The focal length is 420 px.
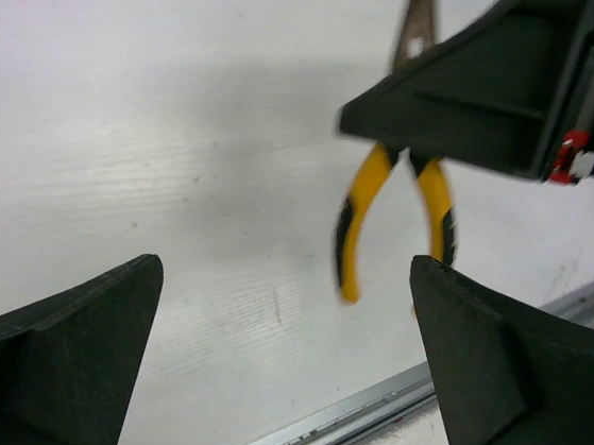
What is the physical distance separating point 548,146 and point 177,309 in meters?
0.23

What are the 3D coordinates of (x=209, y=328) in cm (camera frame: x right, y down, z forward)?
(-5.8, 7.1, 28.0)

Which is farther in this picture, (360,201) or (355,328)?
(355,328)

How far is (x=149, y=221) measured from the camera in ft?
0.87

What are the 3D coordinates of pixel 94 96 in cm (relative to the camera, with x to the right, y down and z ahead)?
(-12.6, -7.9, 25.7)

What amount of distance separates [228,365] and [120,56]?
216 mm

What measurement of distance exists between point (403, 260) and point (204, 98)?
21.3 centimetres

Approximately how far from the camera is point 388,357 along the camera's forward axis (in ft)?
1.15

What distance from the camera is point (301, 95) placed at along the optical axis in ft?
1.08

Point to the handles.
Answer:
(359, 224)

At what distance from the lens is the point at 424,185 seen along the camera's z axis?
17.9 centimetres

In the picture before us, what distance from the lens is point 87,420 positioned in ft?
0.33

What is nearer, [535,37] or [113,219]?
[535,37]

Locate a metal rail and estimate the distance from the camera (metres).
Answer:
(385, 409), 0.343 metres

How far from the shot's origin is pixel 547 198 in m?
0.48

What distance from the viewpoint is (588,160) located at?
0.14 metres

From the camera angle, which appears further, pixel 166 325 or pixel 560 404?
pixel 166 325

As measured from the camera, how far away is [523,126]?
15.2cm

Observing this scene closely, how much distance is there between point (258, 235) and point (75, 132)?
0.13 meters
